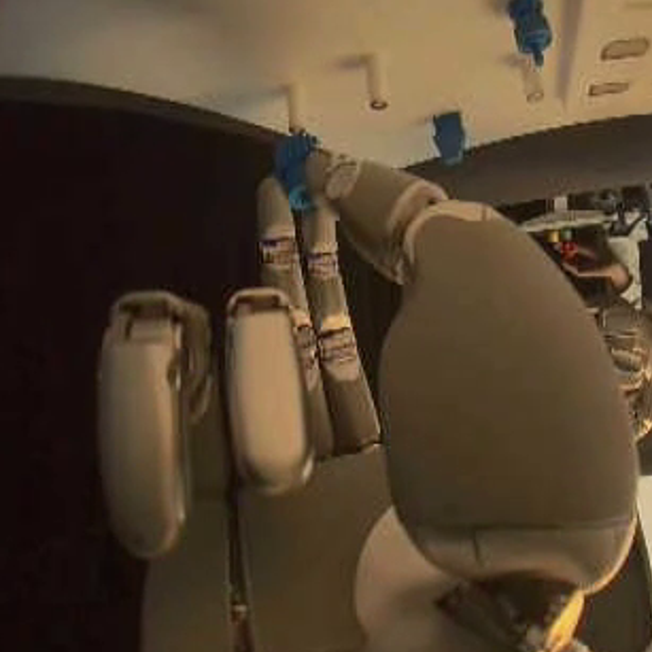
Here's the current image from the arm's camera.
[INFO] spatial distance the surface at x=207, y=52 to the surface at x=585, y=13: 143 millimeters
[INFO] dist the surface at x=183, y=86 to the surface at x=436, y=166: 238 millimeters
[INFO] camera distance the surface at x=389, y=69 minus the surface at x=207, y=52: 22 millimeters
